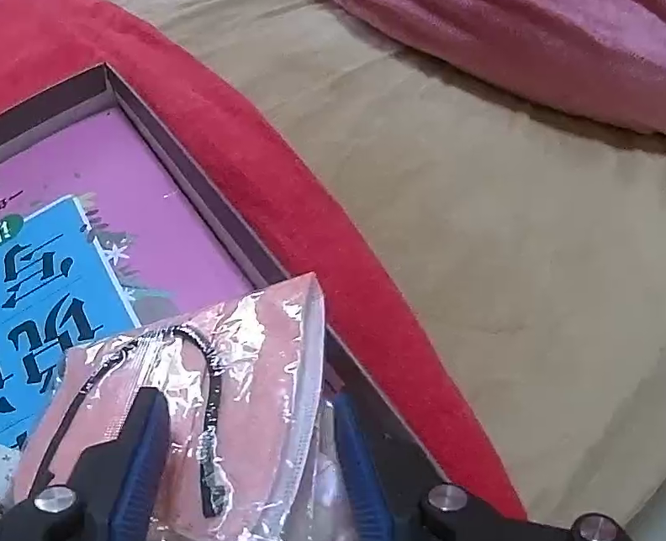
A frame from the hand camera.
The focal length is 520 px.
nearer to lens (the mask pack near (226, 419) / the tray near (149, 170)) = mask pack
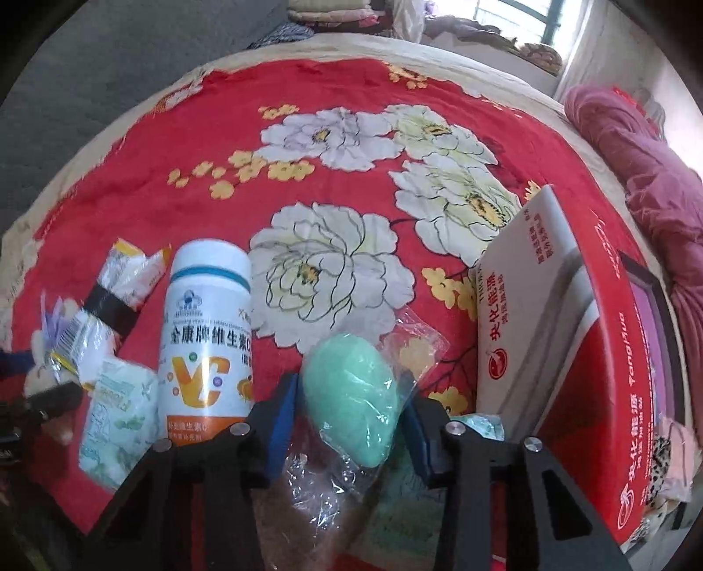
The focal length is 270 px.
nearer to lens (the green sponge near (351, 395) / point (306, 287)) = green sponge near (351, 395)
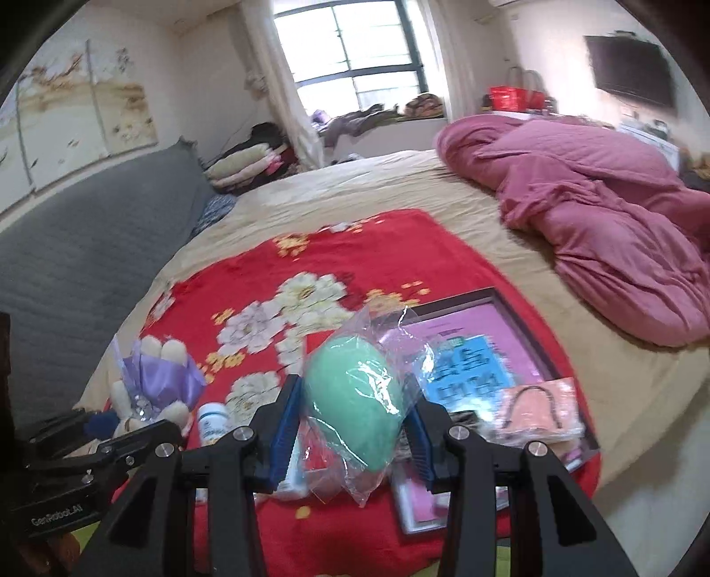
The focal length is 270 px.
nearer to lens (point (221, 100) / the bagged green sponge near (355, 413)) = bagged green sponge near (355, 413)
